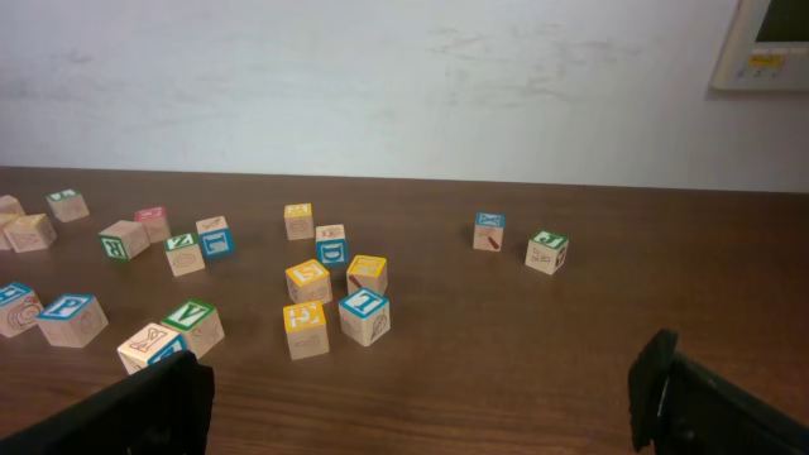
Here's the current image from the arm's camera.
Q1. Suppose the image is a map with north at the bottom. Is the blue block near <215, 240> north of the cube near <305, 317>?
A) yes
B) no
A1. B

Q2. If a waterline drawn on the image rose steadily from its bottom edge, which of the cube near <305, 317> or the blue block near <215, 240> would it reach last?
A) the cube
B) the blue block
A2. B

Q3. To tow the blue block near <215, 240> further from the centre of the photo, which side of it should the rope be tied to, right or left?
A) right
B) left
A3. B

